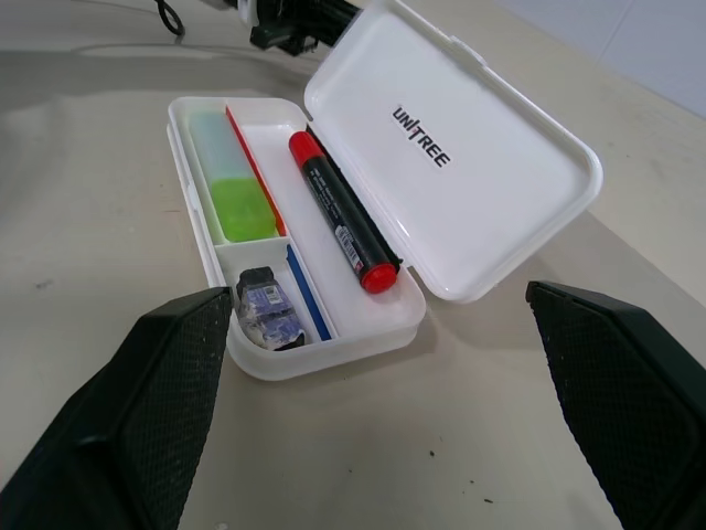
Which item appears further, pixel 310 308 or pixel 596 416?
pixel 310 308

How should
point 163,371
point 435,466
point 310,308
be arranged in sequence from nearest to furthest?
1. point 163,371
2. point 435,466
3. point 310,308

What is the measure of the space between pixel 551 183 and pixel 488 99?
5.3 cm

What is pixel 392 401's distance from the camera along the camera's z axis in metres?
0.174

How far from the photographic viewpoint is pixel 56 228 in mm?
199

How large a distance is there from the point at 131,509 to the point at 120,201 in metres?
0.192

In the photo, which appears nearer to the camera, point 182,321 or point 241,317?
point 182,321

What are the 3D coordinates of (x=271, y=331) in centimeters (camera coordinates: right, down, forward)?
(-2.9, 2.6, 16.9)

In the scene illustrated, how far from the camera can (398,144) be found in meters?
0.234

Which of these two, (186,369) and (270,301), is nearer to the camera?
(186,369)

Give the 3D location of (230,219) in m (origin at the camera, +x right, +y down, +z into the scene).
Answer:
(-0.055, -0.021, 0.204)

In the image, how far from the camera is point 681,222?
346mm

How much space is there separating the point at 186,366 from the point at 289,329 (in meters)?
0.096

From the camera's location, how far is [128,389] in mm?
60

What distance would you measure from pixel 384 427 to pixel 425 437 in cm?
1.6

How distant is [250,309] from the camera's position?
17.5cm

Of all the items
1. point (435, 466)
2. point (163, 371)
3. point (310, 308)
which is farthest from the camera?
point (310, 308)

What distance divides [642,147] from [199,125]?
0.439m

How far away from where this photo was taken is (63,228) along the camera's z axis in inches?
7.85

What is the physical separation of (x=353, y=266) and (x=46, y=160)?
17.3 centimetres

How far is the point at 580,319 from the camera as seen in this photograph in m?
0.081

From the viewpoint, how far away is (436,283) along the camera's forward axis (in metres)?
0.202

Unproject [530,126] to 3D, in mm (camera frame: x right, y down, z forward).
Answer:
(78, -59, 185)
